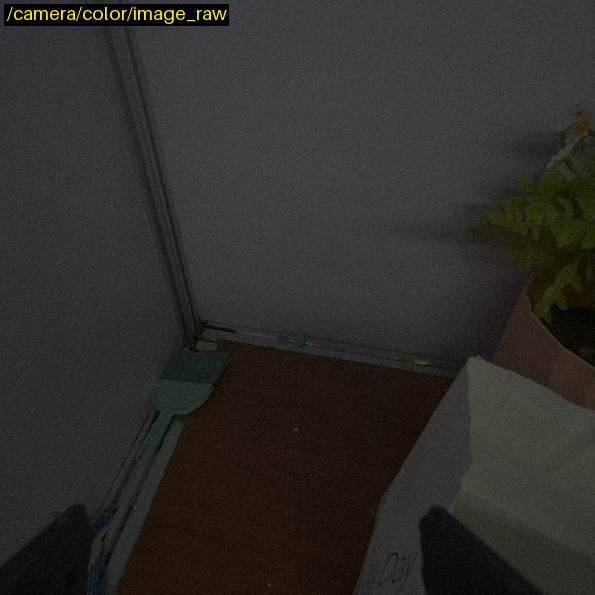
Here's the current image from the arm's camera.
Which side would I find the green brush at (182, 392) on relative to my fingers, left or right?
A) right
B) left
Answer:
B)
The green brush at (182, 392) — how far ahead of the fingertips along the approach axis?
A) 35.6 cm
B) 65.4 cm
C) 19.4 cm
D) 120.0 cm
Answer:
A)
